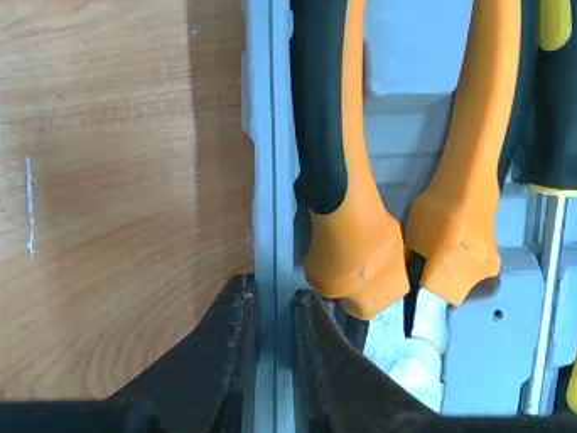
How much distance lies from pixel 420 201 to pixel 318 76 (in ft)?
0.138

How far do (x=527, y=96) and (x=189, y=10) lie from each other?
0.077 meters

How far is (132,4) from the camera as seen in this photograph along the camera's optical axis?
0.460ft

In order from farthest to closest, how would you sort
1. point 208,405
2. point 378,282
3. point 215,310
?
point 378,282
point 215,310
point 208,405

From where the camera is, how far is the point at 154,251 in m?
0.155

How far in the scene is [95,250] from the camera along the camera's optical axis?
0.494 ft

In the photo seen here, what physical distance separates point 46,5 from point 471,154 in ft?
0.315

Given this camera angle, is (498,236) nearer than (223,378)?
No

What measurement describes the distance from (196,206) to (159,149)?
1.6 centimetres

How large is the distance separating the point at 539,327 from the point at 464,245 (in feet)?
0.127

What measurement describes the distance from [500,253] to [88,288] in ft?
0.329

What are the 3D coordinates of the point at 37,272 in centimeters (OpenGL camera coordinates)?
(-5.7, -1.3, -14.8)

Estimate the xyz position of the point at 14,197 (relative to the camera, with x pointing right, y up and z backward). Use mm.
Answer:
(-60, 4, -142)

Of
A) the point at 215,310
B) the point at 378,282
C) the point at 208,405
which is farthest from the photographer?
the point at 378,282

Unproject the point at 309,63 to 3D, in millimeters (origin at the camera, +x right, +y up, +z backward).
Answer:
(4, 30, -129)

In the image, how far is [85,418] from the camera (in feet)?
0.111

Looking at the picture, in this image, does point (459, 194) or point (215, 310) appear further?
point (459, 194)

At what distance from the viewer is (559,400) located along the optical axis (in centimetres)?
18.0

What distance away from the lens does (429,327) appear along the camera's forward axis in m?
0.157

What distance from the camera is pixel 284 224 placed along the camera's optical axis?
0.138m

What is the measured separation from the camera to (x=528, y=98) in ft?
0.490

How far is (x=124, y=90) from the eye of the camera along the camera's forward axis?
144 millimetres

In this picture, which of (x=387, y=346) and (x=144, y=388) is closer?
(x=144, y=388)
